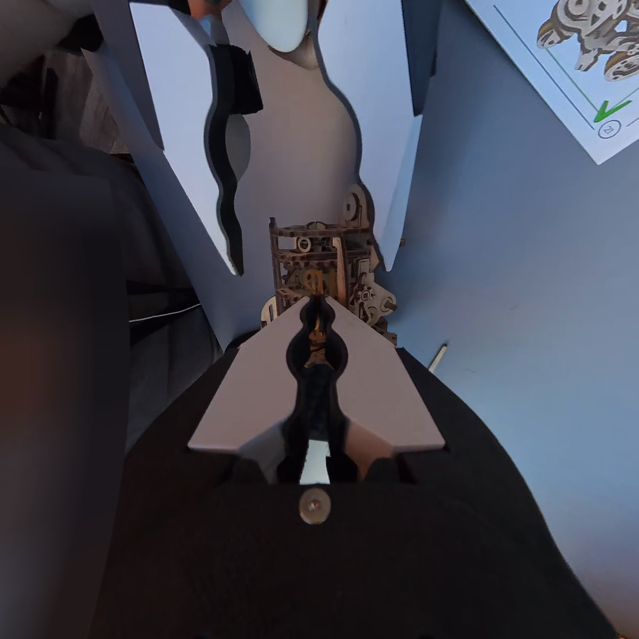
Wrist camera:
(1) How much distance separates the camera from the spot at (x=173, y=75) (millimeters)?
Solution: 93
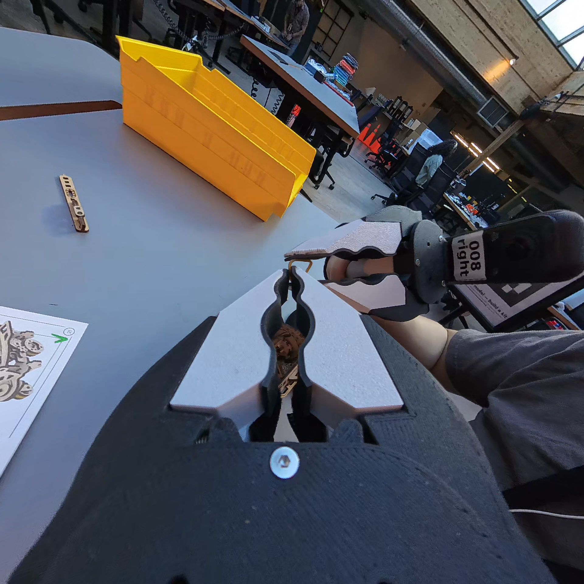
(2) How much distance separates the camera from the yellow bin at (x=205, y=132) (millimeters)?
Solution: 358
